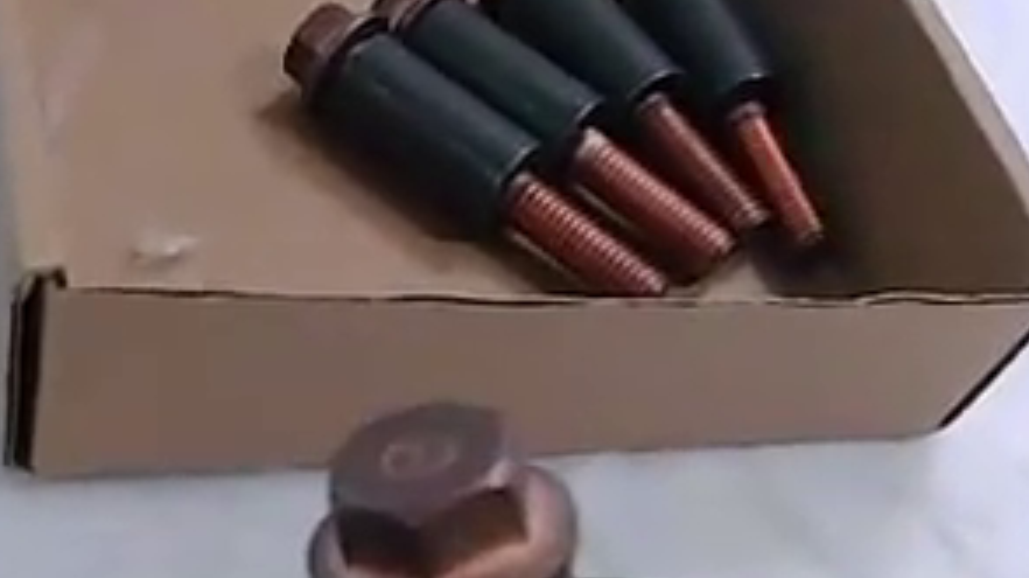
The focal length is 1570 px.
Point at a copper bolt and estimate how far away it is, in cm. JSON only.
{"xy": [691, 162], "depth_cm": 29.5}
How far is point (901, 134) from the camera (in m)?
0.285
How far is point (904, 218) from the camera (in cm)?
28.3
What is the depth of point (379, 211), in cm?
29.3
